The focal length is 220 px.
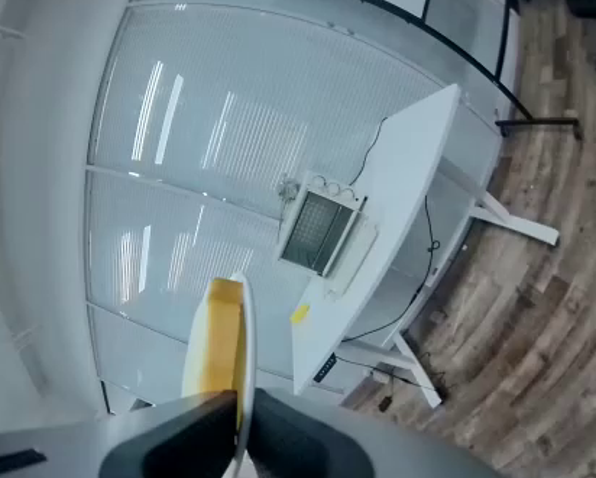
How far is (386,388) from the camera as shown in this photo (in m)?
1.280

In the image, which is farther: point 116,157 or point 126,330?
point 126,330

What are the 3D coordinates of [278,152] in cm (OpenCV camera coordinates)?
(-9.0, -45.8, 115.9)

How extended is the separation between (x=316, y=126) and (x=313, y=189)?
0.449 metres

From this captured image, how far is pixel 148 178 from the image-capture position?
1.101 m

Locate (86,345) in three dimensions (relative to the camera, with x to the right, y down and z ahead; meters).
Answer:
(-1.943, 0.936, 1.254)

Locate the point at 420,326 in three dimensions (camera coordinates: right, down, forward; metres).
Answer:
(0.824, 0.530, 1.334)

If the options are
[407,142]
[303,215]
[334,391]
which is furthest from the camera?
[334,391]

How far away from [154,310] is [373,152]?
5.504ft

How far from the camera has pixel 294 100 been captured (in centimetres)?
110.5

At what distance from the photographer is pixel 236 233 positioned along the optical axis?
4.034 ft

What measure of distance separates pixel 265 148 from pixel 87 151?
45.71 inches

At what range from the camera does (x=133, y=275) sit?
3.962 ft

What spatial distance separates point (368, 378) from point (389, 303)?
2.125ft

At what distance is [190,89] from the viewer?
1.023m

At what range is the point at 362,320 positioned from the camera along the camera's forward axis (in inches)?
56.50

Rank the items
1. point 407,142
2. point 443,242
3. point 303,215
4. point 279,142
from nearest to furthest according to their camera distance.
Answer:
point 407,142
point 303,215
point 279,142
point 443,242

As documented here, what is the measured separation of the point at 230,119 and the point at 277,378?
1.788 meters

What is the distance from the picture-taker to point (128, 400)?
147.4cm

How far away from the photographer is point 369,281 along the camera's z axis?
67.5 cm

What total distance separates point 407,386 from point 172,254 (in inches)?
66.28

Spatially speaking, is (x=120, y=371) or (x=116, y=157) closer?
(x=116, y=157)

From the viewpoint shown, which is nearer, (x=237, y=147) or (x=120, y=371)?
(x=237, y=147)
